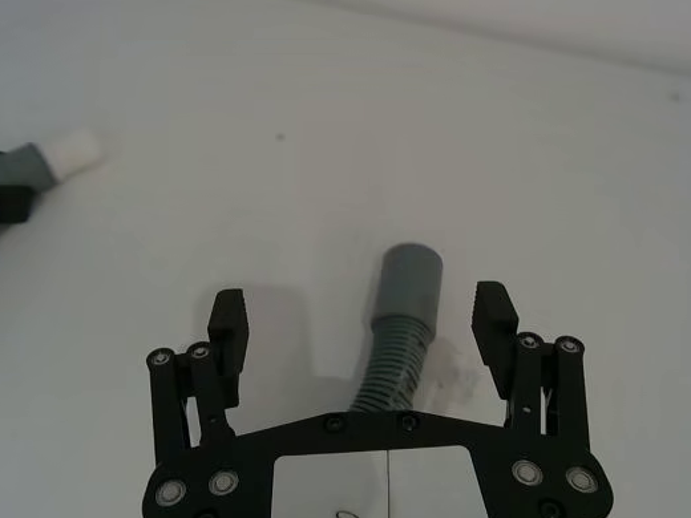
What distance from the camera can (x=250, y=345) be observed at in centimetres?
23.7

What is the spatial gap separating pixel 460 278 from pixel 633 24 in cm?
24.8

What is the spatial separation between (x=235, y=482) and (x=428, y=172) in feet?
0.778

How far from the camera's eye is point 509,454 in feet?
0.364

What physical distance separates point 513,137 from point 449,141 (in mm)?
43

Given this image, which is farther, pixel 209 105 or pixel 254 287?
pixel 209 105

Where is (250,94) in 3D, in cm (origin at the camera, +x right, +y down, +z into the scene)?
(-6.3, -10.9, 34.3)

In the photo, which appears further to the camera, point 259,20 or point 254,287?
point 259,20

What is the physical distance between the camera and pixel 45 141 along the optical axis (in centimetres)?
30.5

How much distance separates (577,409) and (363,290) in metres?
0.135

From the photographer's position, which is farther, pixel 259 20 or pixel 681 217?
pixel 259 20

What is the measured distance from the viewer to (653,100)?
0.371 metres

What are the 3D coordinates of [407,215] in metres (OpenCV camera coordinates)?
(0.034, -0.024, 0.289)

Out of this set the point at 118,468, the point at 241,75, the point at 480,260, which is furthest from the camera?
the point at 241,75

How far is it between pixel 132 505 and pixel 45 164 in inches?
6.93

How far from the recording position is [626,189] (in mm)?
312

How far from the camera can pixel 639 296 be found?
267mm

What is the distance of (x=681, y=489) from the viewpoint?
213 mm

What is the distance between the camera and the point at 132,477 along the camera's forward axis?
202 mm

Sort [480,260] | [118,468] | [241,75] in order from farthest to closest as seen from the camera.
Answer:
[241,75]
[480,260]
[118,468]

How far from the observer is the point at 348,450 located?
113 millimetres

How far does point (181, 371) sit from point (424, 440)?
71 millimetres

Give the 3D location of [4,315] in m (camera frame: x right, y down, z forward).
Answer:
(-0.157, 0.026, 0.238)
